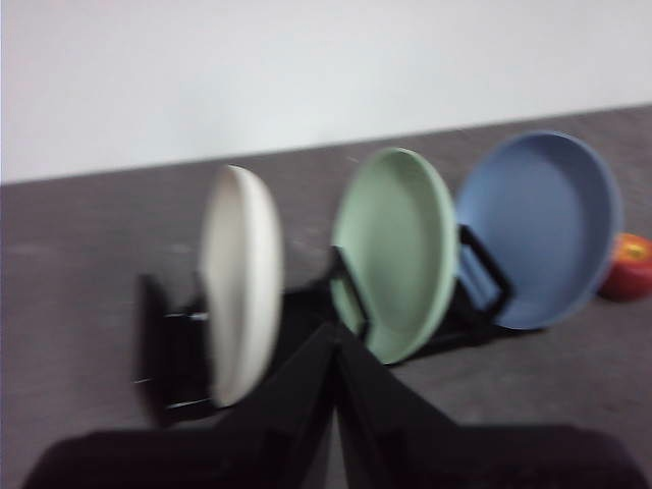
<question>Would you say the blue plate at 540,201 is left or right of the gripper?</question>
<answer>right</answer>
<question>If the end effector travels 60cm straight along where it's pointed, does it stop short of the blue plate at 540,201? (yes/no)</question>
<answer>no</answer>
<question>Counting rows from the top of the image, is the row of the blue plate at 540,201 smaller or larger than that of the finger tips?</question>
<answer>smaller</answer>
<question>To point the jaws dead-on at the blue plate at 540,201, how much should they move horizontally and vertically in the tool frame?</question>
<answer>21.7cm to the right and 5.7cm down</answer>
